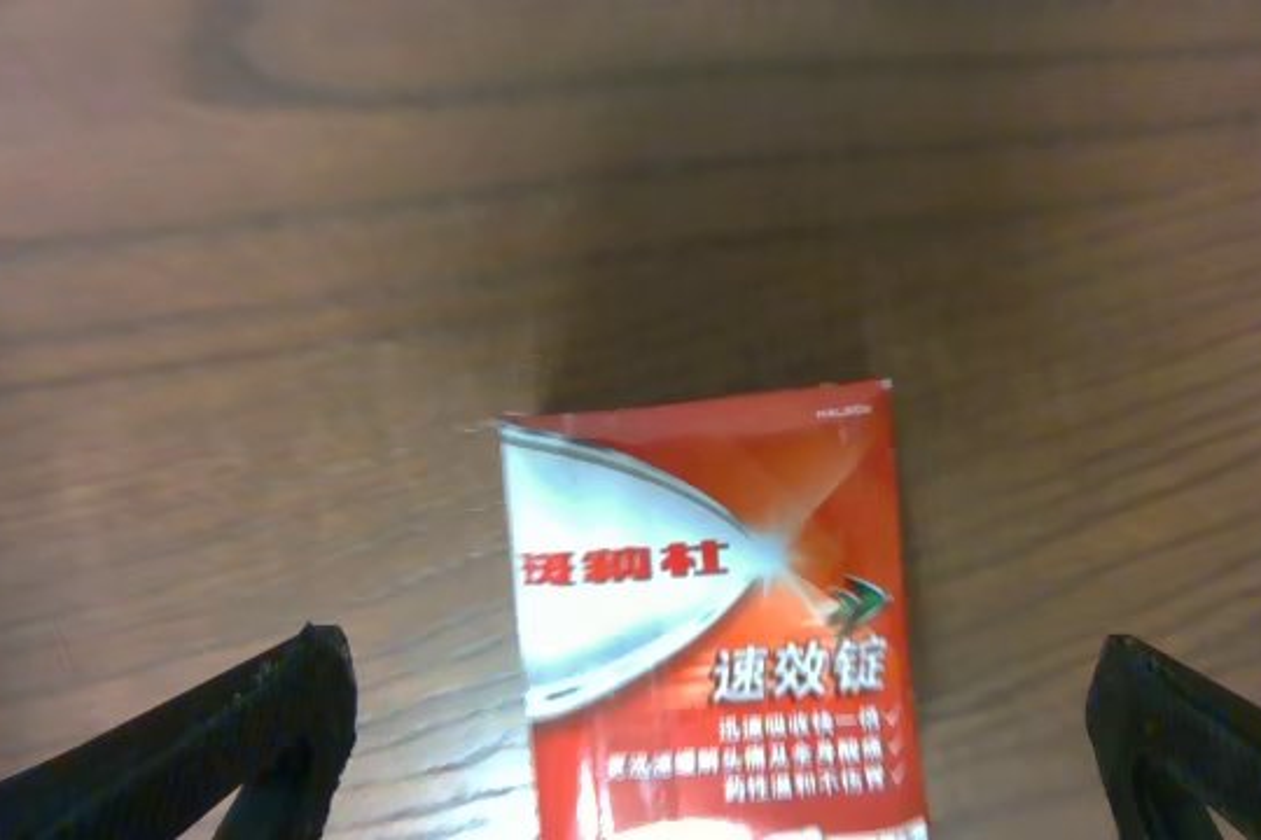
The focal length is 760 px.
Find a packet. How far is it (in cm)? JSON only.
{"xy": [704, 512], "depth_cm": 12.8}
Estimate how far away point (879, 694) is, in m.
0.13
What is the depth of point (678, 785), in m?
0.13
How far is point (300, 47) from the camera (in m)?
0.16
